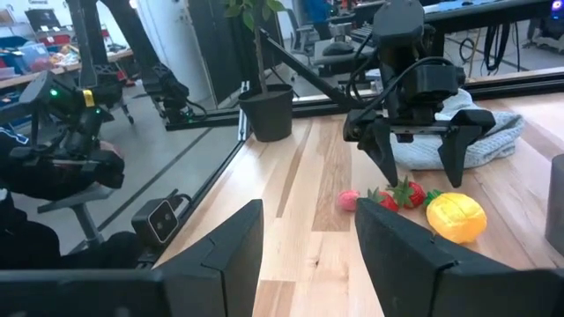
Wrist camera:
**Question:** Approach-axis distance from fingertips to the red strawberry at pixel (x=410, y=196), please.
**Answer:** Approx. 20.8 centimetres.

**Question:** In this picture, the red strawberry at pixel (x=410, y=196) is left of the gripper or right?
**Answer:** Right.

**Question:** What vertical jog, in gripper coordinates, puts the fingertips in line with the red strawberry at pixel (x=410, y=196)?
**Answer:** 10.4 centimetres down.

